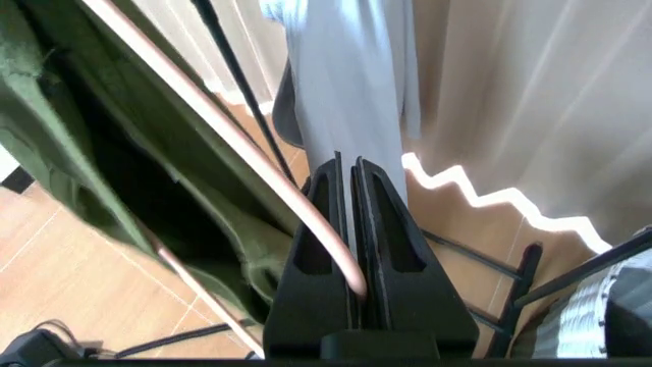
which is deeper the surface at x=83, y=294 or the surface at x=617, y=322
surface at x=83, y=294

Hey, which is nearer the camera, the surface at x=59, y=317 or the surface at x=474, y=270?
surface at x=474, y=270

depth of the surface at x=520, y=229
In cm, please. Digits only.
103.4

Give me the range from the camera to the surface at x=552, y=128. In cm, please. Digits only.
74.7

